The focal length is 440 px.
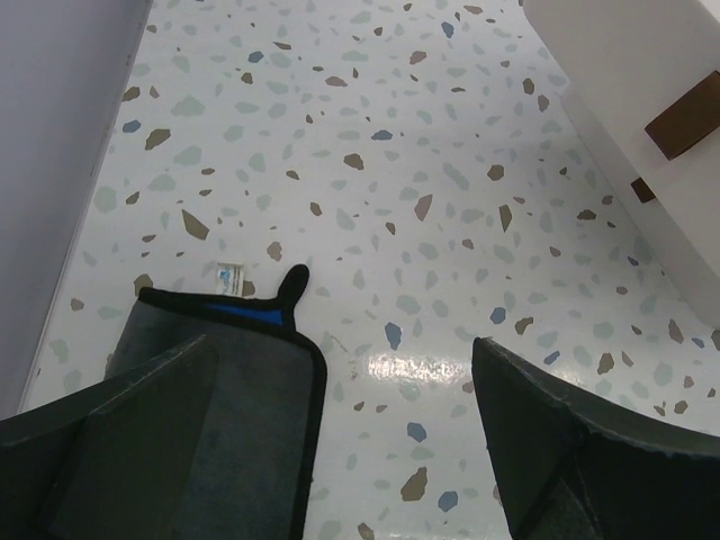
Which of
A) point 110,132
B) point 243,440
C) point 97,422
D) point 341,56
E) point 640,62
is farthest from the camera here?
point 341,56

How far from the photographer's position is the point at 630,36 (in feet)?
0.697

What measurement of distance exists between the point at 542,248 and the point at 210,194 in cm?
28.9

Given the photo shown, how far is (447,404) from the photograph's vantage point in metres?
0.333

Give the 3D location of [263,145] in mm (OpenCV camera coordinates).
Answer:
(-92, -113, 387)

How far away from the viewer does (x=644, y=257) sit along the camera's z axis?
1.286ft

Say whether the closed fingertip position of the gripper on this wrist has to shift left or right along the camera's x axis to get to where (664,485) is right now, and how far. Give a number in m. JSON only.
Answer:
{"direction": "right", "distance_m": 0.046}

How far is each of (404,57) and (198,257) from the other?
27.9 cm

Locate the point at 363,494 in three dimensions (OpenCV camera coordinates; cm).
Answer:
(-0.2, 15.5, 30.6)

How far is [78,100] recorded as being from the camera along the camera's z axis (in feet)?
1.199

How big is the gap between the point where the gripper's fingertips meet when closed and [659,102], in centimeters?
19.5

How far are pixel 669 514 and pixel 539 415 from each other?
0.120 ft

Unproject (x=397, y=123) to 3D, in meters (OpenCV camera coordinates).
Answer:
(0.028, -0.141, 0.410)

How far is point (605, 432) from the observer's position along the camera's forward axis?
0.071 metres

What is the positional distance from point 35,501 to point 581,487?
0.088 m

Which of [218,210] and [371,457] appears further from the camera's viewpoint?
[218,210]

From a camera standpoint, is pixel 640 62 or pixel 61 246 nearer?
pixel 640 62

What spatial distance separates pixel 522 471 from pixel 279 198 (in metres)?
0.312

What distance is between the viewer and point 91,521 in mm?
80

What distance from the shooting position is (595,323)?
1.203ft

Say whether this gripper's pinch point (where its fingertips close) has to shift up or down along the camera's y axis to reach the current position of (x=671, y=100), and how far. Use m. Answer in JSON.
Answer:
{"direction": "up", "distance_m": 0.106}

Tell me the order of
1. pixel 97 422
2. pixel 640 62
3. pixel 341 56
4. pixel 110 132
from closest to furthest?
pixel 97 422 < pixel 640 62 < pixel 110 132 < pixel 341 56

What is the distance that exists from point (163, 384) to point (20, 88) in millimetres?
325

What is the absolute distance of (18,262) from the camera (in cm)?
31.5

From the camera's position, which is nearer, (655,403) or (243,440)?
(243,440)

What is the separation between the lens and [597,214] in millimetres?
402

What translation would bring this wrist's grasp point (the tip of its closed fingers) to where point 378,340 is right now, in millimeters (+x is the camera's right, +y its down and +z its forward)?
(17, 27, 194)
